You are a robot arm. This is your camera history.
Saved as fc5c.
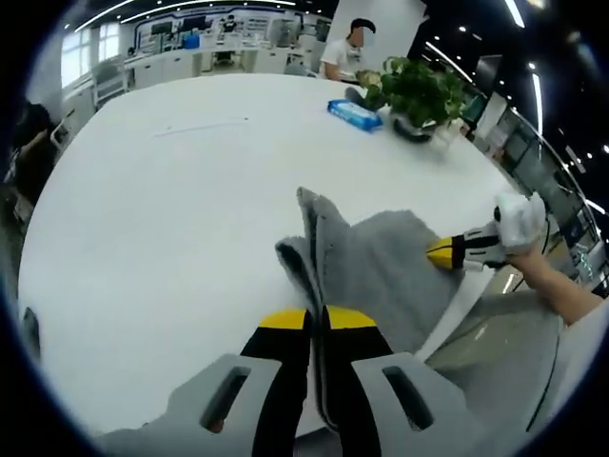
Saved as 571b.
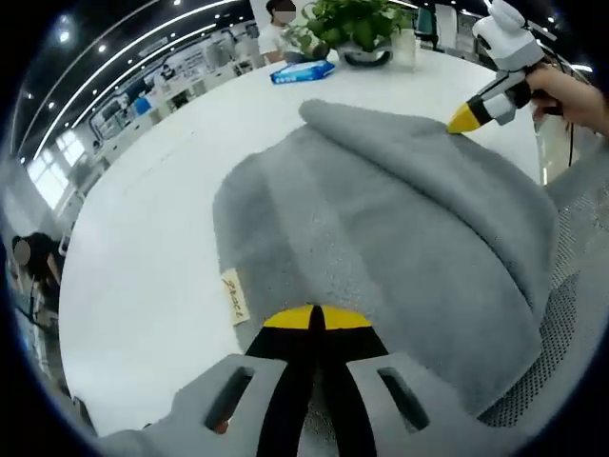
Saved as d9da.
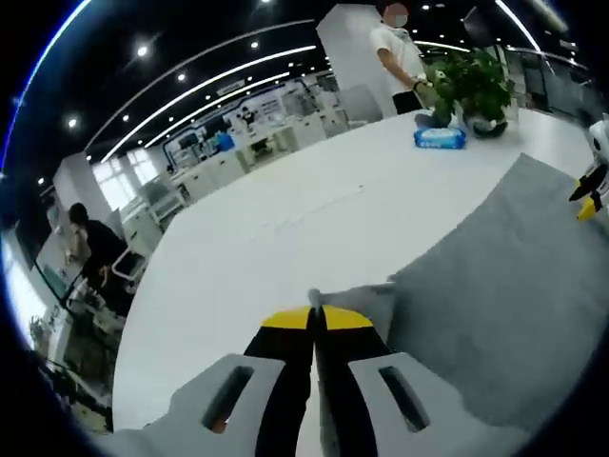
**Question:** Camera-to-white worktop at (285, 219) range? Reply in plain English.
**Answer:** Looks like 43.3 cm.

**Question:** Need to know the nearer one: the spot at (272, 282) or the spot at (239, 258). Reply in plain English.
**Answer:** I'd say the spot at (272, 282).

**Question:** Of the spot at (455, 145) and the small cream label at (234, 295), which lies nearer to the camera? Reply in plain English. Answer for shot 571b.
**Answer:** The small cream label at (234, 295) sits closer.

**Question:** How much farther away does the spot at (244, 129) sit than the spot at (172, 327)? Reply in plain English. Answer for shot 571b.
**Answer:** Just about 18.2 cm.

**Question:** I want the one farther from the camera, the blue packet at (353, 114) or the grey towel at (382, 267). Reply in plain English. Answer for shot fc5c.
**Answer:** The blue packet is further.

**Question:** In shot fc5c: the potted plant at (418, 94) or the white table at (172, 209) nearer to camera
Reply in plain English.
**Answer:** The white table is in front.

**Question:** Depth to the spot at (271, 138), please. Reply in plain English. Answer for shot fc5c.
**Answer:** I'd estimate 40.4 cm.

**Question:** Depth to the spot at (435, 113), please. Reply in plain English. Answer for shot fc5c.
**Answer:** The camera is 47.2 cm from the spot at (435, 113).

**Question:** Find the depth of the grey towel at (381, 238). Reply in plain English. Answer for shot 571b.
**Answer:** 13.6 cm.

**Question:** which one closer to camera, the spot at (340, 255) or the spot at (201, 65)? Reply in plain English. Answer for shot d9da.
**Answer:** I'd say the spot at (340, 255).

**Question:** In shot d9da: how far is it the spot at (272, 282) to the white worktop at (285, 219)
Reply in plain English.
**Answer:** 17.3 cm

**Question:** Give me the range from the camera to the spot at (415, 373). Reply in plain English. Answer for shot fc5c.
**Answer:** It's roughly 4.6 cm from the lens.

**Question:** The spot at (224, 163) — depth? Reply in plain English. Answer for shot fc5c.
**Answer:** 32.3 cm from the camera.

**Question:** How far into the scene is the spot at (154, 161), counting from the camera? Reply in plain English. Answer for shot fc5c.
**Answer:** Depth: 28.9 cm.

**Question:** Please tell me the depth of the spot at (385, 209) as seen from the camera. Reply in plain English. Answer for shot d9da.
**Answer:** Around 34.3 cm.

